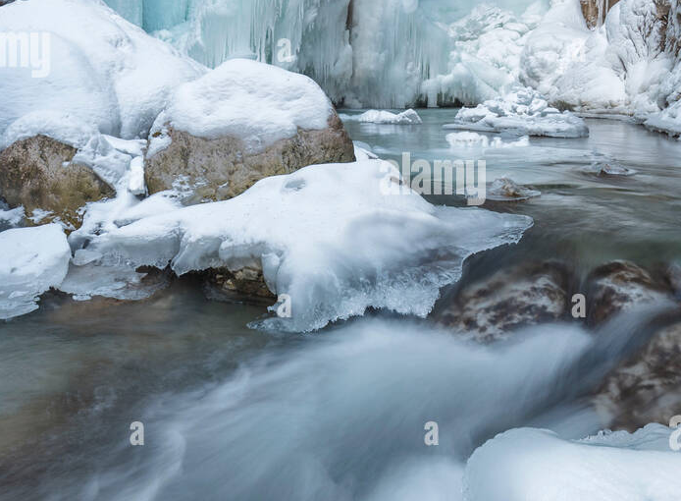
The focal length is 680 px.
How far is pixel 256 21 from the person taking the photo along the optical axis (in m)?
12.3

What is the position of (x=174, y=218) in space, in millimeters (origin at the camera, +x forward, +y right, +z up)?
(4271, -976, 197)

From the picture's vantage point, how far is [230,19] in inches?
474

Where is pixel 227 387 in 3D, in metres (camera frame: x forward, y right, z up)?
(3.03, -0.47, -0.58)

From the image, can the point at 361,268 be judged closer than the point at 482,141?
Yes

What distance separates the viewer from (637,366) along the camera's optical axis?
281cm

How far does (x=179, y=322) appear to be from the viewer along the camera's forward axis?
363 centimetres

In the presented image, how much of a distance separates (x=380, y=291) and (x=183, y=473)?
150 cm

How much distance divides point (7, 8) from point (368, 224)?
13.4 ft

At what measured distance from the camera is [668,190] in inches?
208

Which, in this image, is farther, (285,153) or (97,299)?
(285,153)

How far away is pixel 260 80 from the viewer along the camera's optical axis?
5054 millimetres

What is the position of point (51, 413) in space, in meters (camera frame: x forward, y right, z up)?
(2.78, -1.07, -0.61)

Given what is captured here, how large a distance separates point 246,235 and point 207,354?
0.84 metres

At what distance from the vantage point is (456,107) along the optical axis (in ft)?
52.2

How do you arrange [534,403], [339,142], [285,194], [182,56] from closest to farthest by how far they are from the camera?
[534,403]
[285,194]
[339,142]
[182,56]

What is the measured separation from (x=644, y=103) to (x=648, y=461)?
11.1 m

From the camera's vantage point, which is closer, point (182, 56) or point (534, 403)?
point (534, 403)

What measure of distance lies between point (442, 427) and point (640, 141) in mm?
7041

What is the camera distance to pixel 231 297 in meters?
3.93

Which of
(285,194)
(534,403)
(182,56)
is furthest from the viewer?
(182,56)

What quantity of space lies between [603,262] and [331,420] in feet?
5.99

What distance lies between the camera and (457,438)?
2.64m
